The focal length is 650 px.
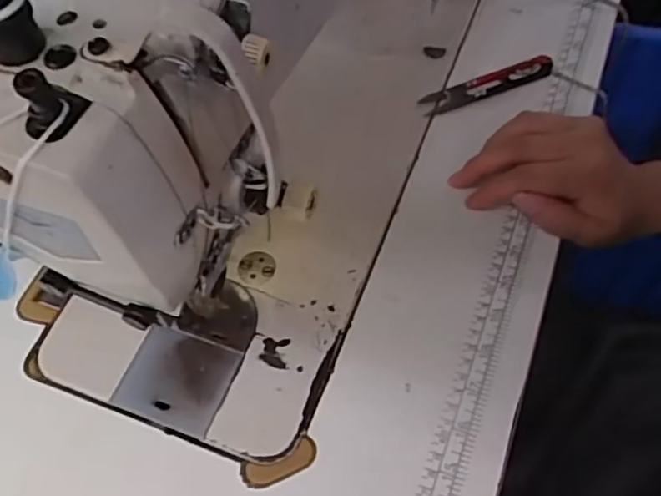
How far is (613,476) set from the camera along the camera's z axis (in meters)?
0.508

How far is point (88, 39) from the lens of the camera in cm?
23.0

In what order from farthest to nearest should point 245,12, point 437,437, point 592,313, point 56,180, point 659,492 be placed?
point 592,313 > point 659,492 > point 437,437 > point 245,12 > point 56,180

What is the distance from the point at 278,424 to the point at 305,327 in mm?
64

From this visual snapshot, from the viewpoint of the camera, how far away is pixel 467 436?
1.213 feet

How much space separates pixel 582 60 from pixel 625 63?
0.154 m

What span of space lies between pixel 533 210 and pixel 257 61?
0.252m

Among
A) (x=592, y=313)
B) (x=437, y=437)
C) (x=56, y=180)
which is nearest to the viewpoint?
(x=56, y=180)

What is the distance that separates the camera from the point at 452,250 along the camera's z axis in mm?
439

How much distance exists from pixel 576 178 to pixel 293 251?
192mm

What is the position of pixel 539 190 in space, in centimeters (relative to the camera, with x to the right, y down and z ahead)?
(13.7, -3.7, 42.2)

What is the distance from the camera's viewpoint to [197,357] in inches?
15.97

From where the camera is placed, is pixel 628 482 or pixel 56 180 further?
pixel 628 482

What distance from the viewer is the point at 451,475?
0.359m

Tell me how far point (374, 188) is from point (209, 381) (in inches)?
7.16

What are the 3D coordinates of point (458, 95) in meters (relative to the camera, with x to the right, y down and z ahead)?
(0.100, -0.118, 0.502)

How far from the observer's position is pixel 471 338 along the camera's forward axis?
1.317 ft

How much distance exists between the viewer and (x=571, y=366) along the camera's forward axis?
0.561 meters

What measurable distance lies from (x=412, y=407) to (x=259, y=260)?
0.140 m

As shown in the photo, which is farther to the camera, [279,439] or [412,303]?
[412,303]

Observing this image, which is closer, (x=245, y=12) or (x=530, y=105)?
(x=245, y=12)

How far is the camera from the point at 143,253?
25.1cm

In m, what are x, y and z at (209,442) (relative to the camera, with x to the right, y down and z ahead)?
(-0.070, 0.113, 0.376)
